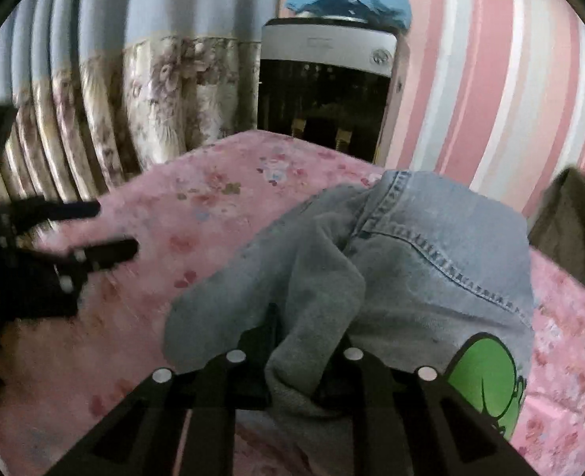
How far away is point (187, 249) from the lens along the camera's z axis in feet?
0.754

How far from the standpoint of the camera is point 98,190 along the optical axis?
0.439 meters

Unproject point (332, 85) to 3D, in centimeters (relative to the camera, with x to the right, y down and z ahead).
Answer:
(9.3, -36.3, 49.3)

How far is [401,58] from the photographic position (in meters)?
0.437

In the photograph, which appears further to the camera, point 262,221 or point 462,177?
point 462,177

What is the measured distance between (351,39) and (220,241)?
0.509 m

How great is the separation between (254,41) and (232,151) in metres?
0.615

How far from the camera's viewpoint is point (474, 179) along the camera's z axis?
66.8 cm

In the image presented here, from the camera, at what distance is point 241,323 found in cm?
12.1

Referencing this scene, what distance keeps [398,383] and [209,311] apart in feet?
0.349

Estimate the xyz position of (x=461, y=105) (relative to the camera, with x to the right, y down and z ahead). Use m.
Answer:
(0.546, -0.435, 0.562)

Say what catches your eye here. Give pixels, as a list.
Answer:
- denim garment (430,263)

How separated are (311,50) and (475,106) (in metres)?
0.547

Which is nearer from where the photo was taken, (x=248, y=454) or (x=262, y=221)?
(x=248, y=454)

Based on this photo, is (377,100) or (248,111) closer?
(377,100)

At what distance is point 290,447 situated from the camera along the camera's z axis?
108 millimetres

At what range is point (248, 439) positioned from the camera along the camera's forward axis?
0.363ft

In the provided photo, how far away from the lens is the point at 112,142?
41.2 centimetres
